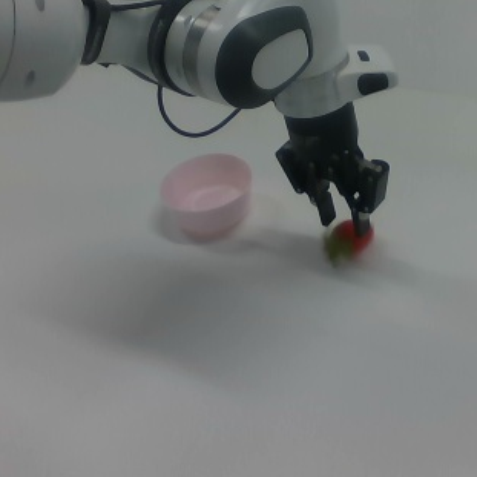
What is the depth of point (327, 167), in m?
0.996
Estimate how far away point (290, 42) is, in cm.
84.5
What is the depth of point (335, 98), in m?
0.932
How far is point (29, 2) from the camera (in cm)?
65.3
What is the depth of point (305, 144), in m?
0.967
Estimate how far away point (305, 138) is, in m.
0.962
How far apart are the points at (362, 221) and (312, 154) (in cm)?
11.5
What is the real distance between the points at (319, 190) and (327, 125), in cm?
13.2
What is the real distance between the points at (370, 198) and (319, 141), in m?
0.089
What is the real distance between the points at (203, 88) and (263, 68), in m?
0.059
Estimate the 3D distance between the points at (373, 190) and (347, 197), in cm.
3.7
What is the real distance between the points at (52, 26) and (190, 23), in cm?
20.0
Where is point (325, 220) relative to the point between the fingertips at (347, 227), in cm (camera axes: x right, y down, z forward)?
-2.4, -0.8, 0.4
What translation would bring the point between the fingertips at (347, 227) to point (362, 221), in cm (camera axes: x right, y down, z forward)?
1.5, -1.1, -3.5
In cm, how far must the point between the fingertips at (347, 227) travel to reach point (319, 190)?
5.4
